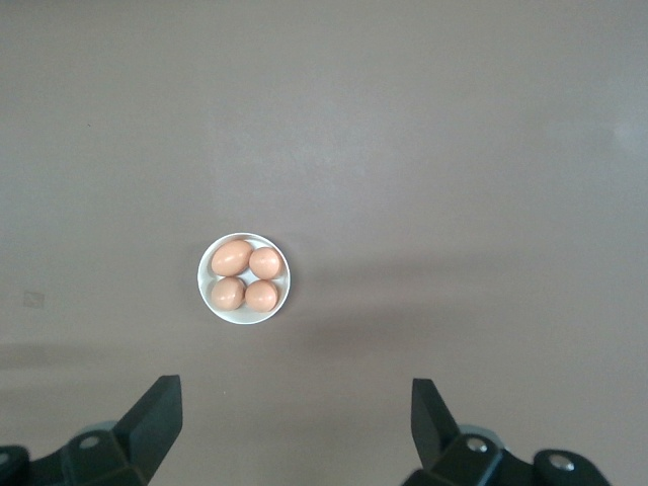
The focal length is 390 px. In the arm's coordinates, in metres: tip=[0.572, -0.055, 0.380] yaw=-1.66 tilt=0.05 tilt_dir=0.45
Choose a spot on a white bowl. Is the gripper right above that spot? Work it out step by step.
White bowl: pixel (244, 314)
Going straight down, the gripper lands at: (323, 268)
Offset right in the image ≈ -0.104 m
Offset up in the image ≈ -0.054 m
Image right, in the arm's axes = (cos(yaw), sin(yaw)) = (cos(-1.66), sin(-1.66)) = (-0.089, -0.996)
Image up, in the arm's axes = (-sin(yaw), cos(yaw)) = (0.996, -0.089)
Move = offset right · image right + offset up · image up = -0.104 · (-0.089, -0.996) + (-0.054) · (0.996, -0.089) = (-0.045, 0.108) m
Target = tip + move = (0.572, -0.055) + (-0.045, 0.108) = (0.527, 0.053) m
Distance to move = √((-0.045)² + 0.108²) = 0.117 m
Lined up (within 0.02 m)? 0.117 ≥ 0.02, so no
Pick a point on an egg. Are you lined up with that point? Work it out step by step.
Egg: pixel (230, 258)
Going straight down, the gripper lands at: (323, 268)
Offset right in the image ≈ -0.119 m
Offset up in the image ≈ 0.019 m
Image right, in the arm's axes = (cos(yaw), sin(yaw)) = (cos(-1.66), sin(-1.66)) = (-0.089, -0.996)
Image up, in the arm's axes = (-sin(yaw), cos(yaw)) = (0.996, -0.089)
Move = offset right · image right + offset up · image up = -0.119 · (-0.089, -0.996) + 0.019 · (0.996, -0.089) = (0.030, 0.117) m
Target = tip + move = (0.572, -0.055) + (0.030, 0.117) = (0.602, 0.062) m
Distance to move = √(0.030² + 0.117²) = 0.121 m
Lined up (within 0.02 m)? 0.121 ≥ 0.02, so no
